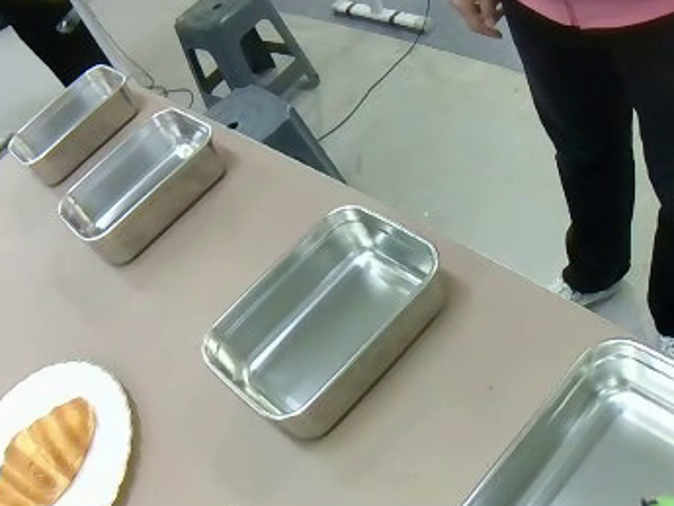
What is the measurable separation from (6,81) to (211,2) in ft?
4.768

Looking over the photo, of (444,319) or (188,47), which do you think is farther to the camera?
(188,47)

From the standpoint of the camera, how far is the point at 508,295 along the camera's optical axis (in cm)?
55.0

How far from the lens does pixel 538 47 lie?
101.1 cm

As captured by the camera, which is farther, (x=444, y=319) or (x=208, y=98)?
(x=208, y=98)

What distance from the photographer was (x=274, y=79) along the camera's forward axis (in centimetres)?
243.4

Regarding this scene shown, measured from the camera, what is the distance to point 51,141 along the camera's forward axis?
3.276ft

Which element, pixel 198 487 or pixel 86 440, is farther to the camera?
pixel 86 440

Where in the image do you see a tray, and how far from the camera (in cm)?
[604, 491], 42.4 cm

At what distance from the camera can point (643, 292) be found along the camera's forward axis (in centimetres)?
155.9

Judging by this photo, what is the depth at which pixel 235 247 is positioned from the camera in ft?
2.314

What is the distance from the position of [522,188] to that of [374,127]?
60.1 cm

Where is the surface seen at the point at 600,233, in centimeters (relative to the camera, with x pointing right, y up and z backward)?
(54.3, 4.8, -139.2)

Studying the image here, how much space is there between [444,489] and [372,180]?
5.616 feet

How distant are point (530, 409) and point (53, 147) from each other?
0.709 m

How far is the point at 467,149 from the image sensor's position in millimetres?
2071

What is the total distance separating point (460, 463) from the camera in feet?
1.559

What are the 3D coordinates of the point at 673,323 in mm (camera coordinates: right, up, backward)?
(684, -134, -1323)
